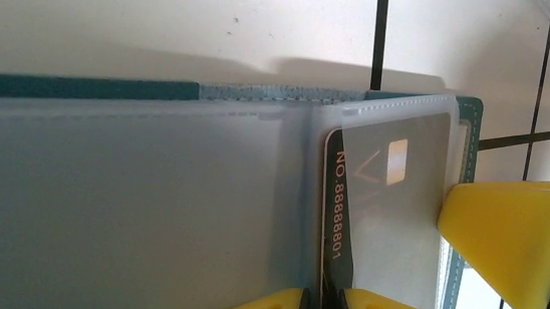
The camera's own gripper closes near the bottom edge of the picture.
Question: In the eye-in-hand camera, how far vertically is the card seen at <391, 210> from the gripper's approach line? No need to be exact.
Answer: up by 0.01 m

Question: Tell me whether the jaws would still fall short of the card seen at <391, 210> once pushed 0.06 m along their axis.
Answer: nope

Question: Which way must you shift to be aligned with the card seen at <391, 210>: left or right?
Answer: right

